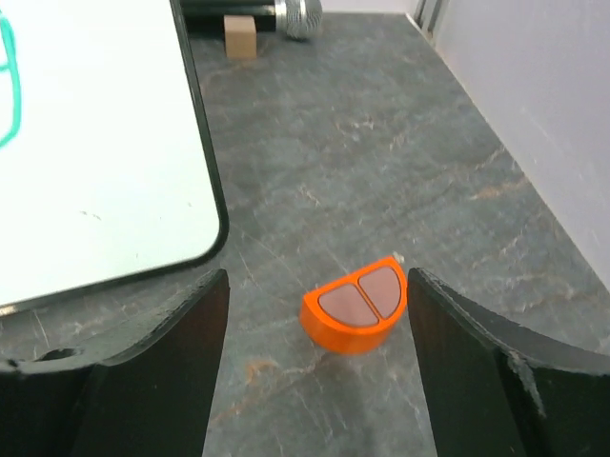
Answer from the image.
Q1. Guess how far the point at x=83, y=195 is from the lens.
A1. 22.3 centimeters.

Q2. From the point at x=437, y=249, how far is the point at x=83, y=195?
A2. 23.1 centimeters.

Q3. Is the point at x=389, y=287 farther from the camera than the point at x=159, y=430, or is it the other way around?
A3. The point at x=389, y=287.

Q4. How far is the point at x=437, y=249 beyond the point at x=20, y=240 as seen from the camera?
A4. 8.2 centimeters.

